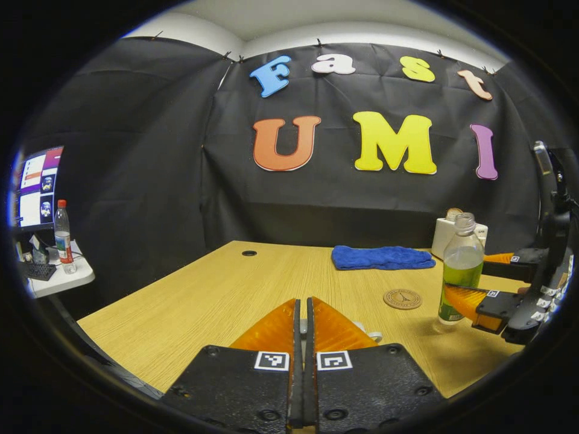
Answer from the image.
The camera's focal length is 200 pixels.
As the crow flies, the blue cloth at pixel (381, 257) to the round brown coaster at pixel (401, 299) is 23.1 cm.
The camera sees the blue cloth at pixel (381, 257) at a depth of 53.7 cm.
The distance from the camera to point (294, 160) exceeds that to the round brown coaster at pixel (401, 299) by 48.3 cm.
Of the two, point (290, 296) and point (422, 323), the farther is point (290, 296).
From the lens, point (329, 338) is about 8.5 cm away.
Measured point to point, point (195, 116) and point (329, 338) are 114.4 cm apart.
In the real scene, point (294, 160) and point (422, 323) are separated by 79.1 cm, point to point.
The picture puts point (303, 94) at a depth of 78.5 cm.
